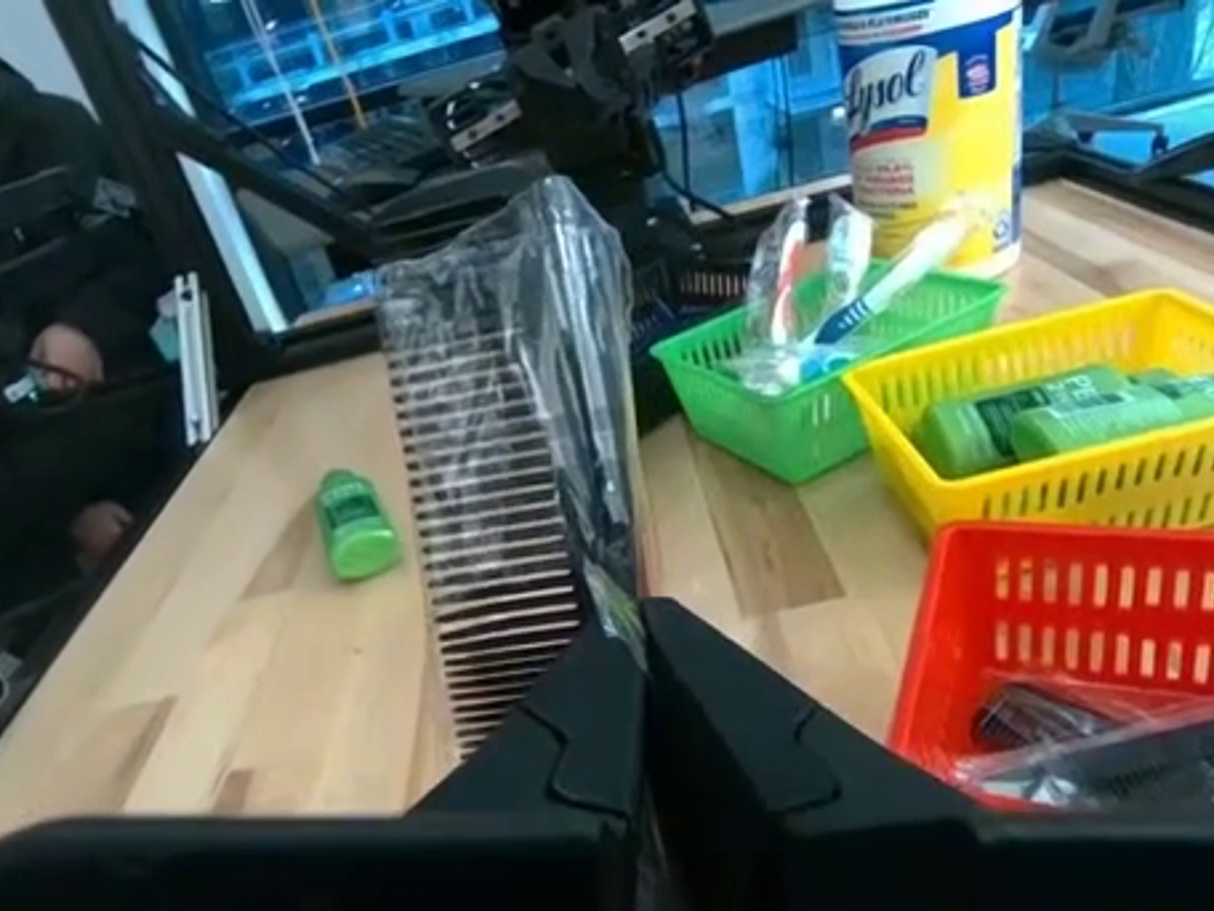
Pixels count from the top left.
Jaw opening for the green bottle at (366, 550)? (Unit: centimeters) 3.7 cm
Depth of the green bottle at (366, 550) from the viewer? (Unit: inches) 18.1 in
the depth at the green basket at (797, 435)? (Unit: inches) 16.3 in
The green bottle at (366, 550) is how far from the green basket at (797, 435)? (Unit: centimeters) 23.0 cm
